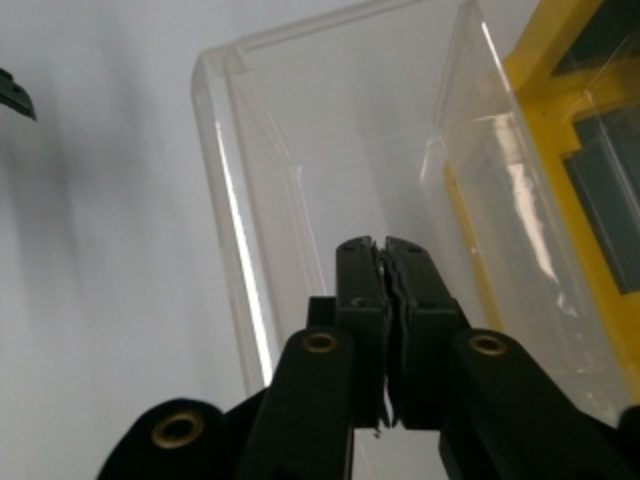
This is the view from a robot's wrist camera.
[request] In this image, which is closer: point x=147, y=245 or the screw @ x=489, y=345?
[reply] The screw @ x=489, y=345.
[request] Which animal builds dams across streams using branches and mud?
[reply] The beaver
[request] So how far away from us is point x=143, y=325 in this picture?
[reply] 30.0 cm.
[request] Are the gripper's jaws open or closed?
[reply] Closed, or nearly so
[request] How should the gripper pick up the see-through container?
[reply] Gently grip one thin wall
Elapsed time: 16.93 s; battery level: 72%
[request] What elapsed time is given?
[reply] 16.93 s
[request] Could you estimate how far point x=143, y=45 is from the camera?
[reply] 35.6 cm.
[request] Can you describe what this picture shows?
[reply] A black robotic gripper with its jaws together is held over a clear plastic container on a pale surface, with a yellow and dark object to the right.
